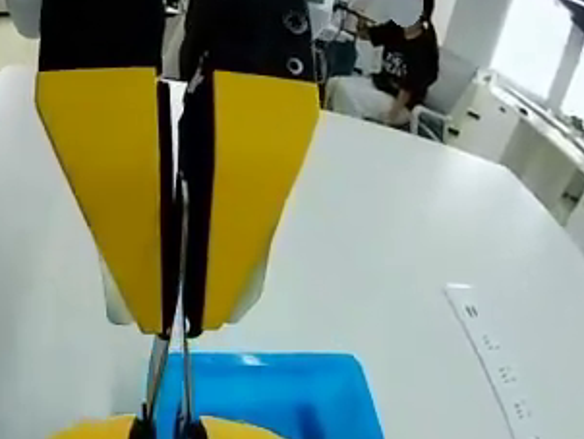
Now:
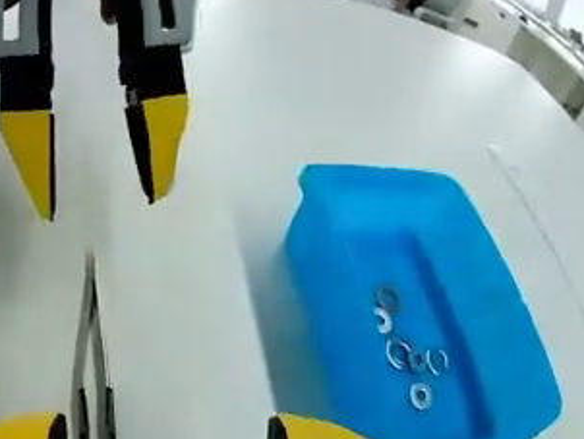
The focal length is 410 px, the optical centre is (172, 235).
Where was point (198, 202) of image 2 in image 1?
[83, 362]
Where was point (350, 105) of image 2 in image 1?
[287, 249]
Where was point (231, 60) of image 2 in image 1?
hidden
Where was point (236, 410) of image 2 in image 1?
out of view
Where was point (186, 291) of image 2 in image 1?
out of view
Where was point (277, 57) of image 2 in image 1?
hidden
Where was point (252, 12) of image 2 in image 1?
hidden
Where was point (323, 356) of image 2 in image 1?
out of view
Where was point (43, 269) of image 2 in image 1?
out of view
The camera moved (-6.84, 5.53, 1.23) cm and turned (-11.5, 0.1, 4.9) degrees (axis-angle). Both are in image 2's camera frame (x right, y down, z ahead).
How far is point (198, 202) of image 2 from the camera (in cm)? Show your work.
Match in image 1: (83, 362)
Lens distortion: too large to triangulate
Estimated depth ~ 25.0 cm
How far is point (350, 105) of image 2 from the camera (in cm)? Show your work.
Match in image 1: (287, 249)
Lens distortion: too large to triangulate
Estimated depth ~ 35.5 cm
